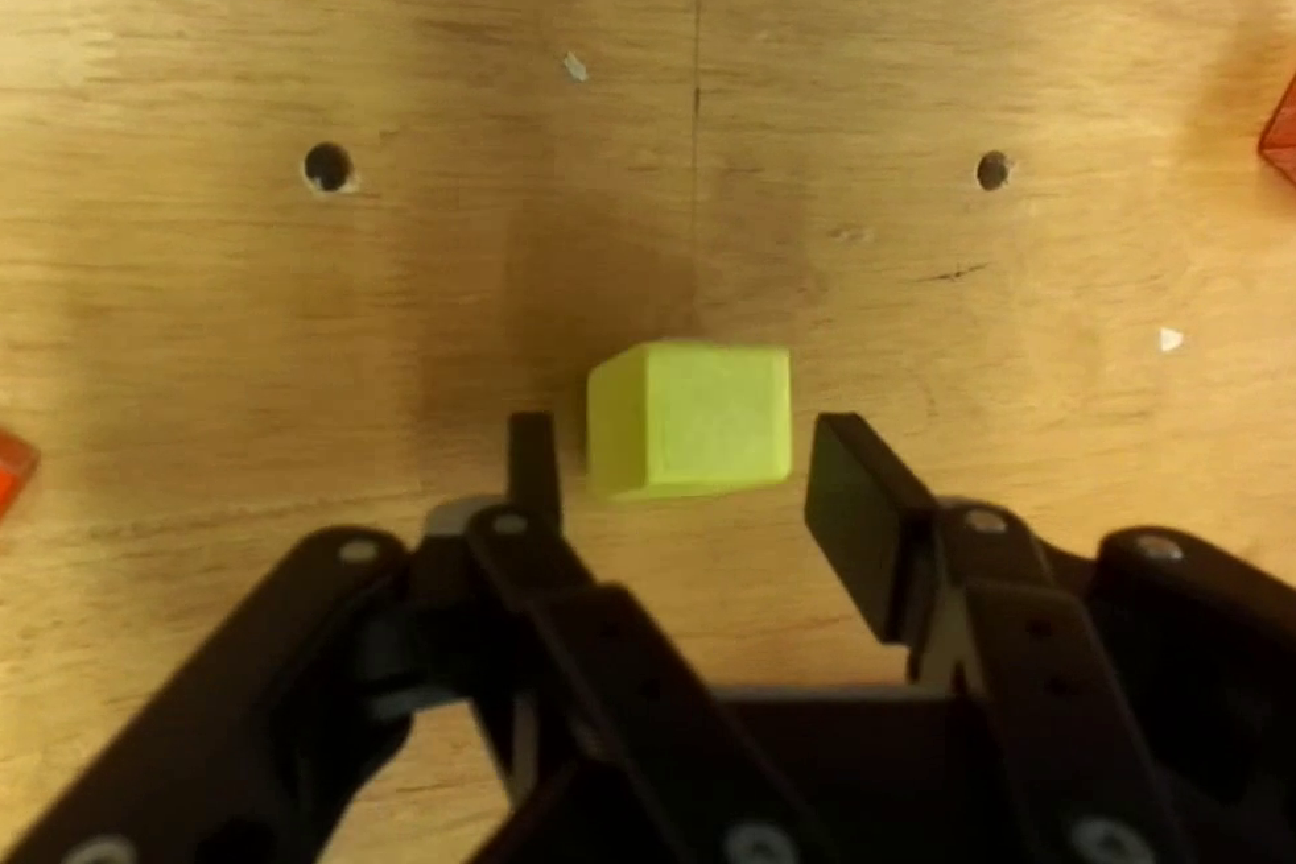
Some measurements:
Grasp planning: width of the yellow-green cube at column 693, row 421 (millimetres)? About 31 millimetres.
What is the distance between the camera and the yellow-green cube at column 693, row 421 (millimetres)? About 188 millimetres.
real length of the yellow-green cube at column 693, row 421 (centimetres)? About 4.3 centimetres.
